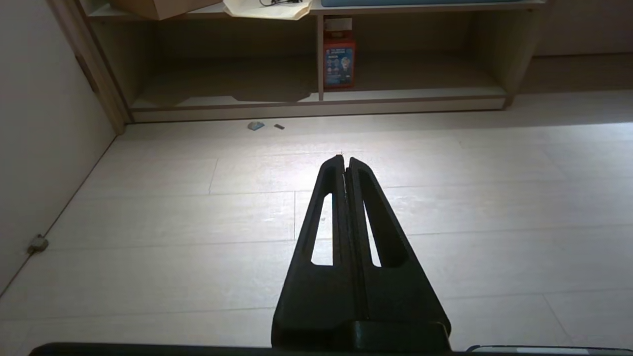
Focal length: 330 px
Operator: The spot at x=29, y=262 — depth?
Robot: Approx. 2.9 feet.
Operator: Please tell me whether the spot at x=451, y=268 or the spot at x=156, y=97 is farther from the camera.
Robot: The spot at x=156, y=97.
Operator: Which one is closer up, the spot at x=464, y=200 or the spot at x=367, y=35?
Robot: The spot at x=464, y=200.
